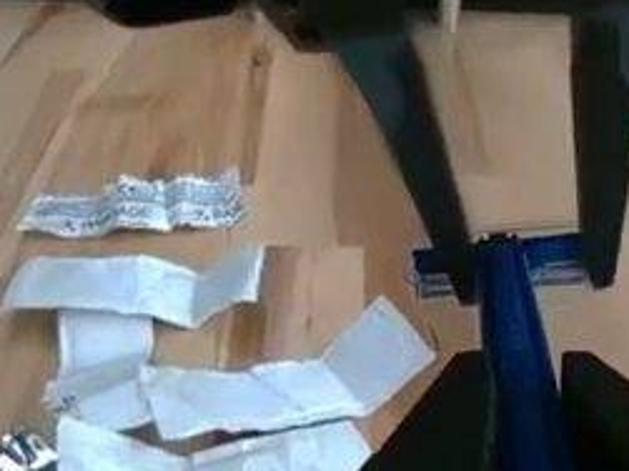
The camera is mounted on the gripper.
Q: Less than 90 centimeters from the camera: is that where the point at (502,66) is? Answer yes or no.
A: yes
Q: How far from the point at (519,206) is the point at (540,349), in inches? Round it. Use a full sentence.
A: The direct distance between the point at (540,349) and the point at (519,206) works out to 9 inches.
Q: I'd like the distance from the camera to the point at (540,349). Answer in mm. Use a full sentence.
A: The z-distance from the camera to the point at (540,349) is 111 millimeters.
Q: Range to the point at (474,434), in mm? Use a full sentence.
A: The z-distance from the camera to the point at (474,434) is 78 millimeters.
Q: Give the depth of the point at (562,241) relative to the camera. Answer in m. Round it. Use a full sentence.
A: From where the picture was taken, the point at (562,241) is about 0.16 meters away.
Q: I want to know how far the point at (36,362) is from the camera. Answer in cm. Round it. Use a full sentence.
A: The range from the camera to the point at (36,362) is 27 centimeters.
